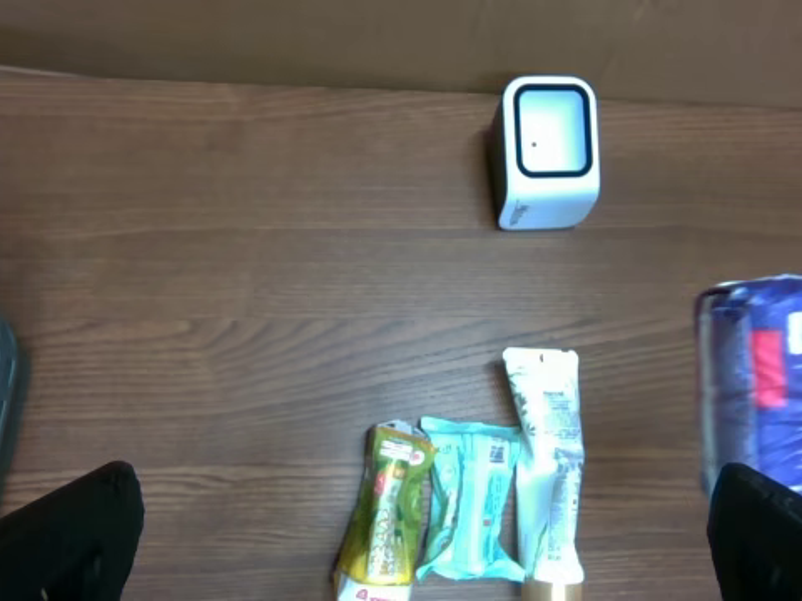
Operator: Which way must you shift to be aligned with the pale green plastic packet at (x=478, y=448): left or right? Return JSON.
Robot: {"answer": "right"}
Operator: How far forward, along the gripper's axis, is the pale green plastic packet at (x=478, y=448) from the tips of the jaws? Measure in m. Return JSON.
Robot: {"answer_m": 0.277}
